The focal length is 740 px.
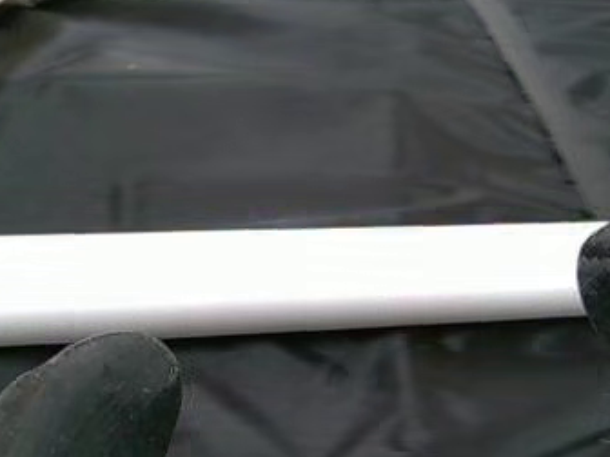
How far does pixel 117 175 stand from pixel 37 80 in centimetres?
12.1

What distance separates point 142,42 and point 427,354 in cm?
31.8

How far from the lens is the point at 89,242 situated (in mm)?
217

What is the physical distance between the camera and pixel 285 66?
409 mm

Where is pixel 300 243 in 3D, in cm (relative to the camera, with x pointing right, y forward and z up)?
(-0.1, 21.8, -0.5)

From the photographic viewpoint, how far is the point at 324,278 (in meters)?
0.21

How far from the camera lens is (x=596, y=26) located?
0.47 m

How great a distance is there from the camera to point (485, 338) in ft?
0.69

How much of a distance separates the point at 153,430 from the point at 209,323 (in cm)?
11.7

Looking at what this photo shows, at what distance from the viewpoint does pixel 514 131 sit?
34.7 centimetres

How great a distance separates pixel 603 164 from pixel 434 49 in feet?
0.52

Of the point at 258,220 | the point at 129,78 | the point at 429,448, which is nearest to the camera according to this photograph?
the point at 429,448

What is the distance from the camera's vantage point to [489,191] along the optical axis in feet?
0.94

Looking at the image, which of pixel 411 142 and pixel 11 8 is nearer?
pixel 411 142

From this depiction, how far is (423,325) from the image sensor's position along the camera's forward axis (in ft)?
0.70

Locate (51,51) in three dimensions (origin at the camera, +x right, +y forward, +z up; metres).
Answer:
(-0.148, 0.435, 0.104)

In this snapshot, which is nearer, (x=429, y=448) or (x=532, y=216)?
(x=429, y=448)

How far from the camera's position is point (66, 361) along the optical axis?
0.289 feet

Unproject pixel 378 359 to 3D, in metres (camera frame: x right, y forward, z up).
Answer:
(0.020, 0.201, -0.036)

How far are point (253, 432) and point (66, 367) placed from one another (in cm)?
10.2

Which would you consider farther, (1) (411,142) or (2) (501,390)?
(1) (411,142)

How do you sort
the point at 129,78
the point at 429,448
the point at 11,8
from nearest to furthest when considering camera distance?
the point at 429,448, the point at 129,78, the point at 11,8

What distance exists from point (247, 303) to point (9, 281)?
67 millimetres
